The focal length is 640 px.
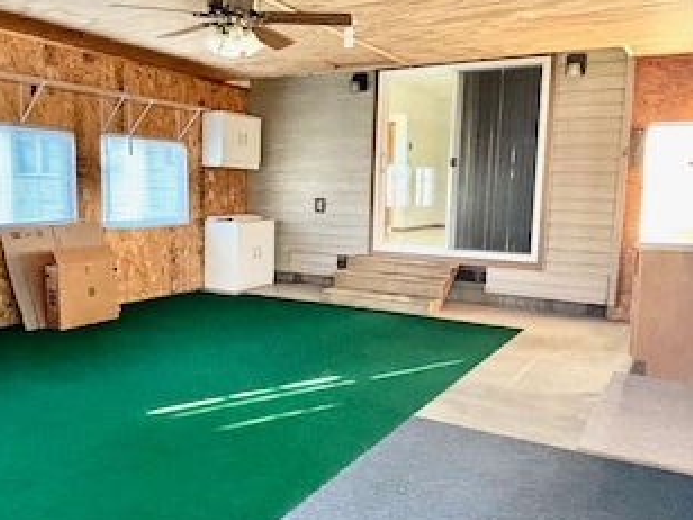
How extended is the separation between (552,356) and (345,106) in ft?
13.3

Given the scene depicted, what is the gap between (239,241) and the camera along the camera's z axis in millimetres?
7589

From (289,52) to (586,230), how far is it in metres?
3.52

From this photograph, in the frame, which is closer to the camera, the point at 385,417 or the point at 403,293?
the point at 385,417

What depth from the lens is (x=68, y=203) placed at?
20.2 feet

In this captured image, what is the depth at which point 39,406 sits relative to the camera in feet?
12.0

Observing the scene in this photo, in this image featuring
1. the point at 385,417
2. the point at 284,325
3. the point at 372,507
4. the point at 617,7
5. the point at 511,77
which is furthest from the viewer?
the point at 511,77

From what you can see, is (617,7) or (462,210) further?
(462,210)

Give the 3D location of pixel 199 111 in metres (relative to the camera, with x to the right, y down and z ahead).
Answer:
(-1.79, -1.78, 7.54)

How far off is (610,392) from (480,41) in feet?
11.1

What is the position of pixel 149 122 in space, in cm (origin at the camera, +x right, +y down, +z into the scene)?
(-222, -153, 698)

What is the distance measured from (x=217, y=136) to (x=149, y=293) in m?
2.03

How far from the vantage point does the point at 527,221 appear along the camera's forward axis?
7351 mm

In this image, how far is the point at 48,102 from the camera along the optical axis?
19.1 feet

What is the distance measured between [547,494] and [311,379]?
6.29ft

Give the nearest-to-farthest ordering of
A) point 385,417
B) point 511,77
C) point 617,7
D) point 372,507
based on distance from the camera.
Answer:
point 372,507 < point 385,417 < point 617,7 < point 511,77

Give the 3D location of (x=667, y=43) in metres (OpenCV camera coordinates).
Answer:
(2.85, -1.94, 5.95)

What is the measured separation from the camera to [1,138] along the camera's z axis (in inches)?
216

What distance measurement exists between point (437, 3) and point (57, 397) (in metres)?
3.70

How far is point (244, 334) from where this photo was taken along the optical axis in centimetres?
562

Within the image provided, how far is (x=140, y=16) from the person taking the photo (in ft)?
16.5

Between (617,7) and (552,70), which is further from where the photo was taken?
(552,70)

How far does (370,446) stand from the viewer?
3278 mm
